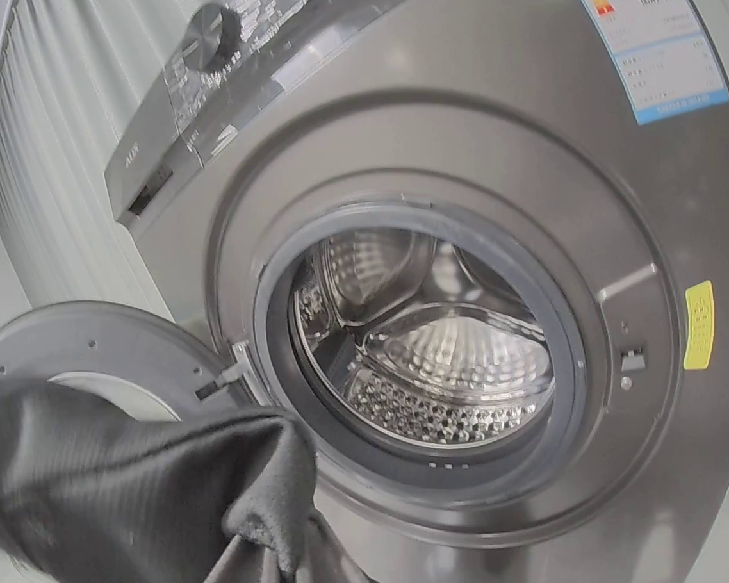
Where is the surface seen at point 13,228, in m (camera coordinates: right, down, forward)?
(-3.414, -0.782, 2.150)

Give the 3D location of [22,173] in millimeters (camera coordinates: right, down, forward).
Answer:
(-2502, -1031, 1633)

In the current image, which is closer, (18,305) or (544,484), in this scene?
(544,484)

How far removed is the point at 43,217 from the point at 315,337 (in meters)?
2.435

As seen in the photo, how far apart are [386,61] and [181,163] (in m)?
0.224

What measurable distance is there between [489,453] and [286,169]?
358mm

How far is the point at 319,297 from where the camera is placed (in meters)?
0.663

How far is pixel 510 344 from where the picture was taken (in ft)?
1.810

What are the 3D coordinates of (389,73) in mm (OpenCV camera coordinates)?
(22, -141, 202)

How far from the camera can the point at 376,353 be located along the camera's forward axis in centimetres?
67.3

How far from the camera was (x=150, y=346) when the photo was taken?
0.327 meters

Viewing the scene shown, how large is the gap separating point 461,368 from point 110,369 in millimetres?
548

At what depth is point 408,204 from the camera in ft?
0.784

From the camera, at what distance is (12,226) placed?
213.9cm

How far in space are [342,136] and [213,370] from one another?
296 mm

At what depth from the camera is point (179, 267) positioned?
375 millimetres

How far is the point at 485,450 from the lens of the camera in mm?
355

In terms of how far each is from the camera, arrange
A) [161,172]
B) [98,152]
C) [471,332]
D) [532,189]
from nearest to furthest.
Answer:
1. [532,189]
2. [161,172]
3. [471,332]
4. [98,152]

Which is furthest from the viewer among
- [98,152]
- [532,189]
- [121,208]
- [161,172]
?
[98,152]

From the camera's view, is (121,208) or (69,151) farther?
(69,151)

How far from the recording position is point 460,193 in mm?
226

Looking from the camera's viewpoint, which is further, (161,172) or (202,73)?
(161,172)

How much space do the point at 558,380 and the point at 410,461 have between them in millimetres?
238
